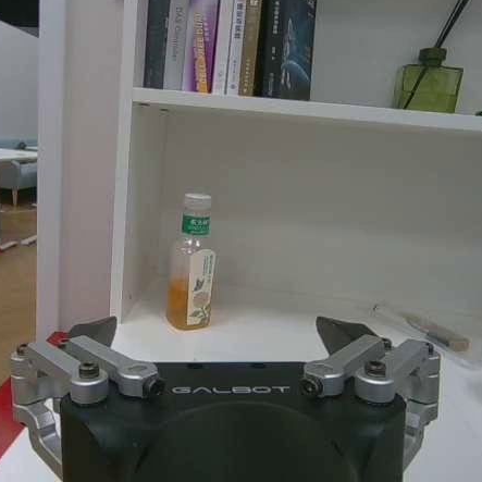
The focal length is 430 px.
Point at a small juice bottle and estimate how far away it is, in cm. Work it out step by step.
Location: (192, 259)
Edge pixels: (187, 328), (197, 194)
Span in pixels = √((197 - 187)² + (328 - 194)²) = 134 px
True span ≈ 20.2 cm
Distance from the camera = focal length · true span / span in pixels = 430 · 20.2 / 134 = 64.8 cm
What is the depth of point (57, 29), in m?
0.81
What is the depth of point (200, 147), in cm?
81.6
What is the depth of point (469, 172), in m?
0.76
